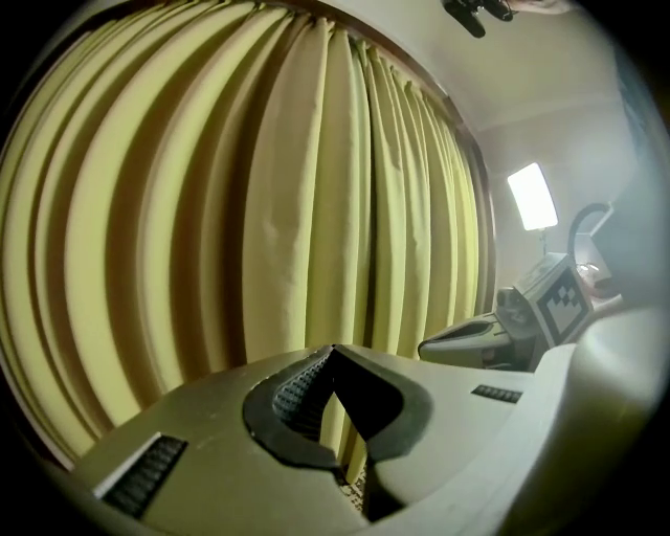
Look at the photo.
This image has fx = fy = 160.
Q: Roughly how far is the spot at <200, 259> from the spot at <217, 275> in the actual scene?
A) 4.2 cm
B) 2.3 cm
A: A
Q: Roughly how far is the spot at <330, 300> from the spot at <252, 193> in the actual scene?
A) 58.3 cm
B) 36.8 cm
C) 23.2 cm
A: C
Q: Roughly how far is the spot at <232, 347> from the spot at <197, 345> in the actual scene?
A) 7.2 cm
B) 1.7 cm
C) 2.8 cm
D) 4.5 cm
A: A
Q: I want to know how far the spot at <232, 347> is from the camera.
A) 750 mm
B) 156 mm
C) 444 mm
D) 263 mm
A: D
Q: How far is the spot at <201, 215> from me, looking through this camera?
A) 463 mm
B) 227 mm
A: B
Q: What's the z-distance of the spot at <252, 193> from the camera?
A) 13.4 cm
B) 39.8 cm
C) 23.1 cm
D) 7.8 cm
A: C
